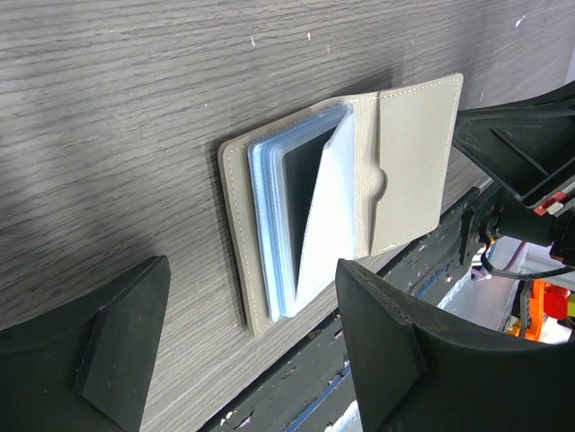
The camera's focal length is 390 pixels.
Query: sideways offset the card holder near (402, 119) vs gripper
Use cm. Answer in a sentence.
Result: Measured left/right from the fingertips, the card holder near (402, 119) sits 8.2 centimetres right.
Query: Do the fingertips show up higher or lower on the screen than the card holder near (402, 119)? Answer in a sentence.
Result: The fingertips are lower in the picture.
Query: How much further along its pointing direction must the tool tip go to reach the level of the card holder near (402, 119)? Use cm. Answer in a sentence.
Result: Along where the gripper points, the separation between its tips and the card holder near (402, 119) is 9.5 centimetres.
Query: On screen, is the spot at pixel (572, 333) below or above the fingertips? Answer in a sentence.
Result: In the 2D image, the spot at pixel (572, 333) is below the fingertips.
